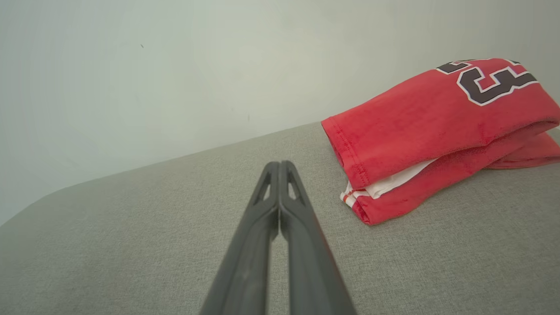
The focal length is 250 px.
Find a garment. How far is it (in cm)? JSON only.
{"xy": [438, 128], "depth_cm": 24.3}
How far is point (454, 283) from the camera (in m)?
0.175
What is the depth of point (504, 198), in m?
0.223
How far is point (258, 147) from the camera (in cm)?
45.7
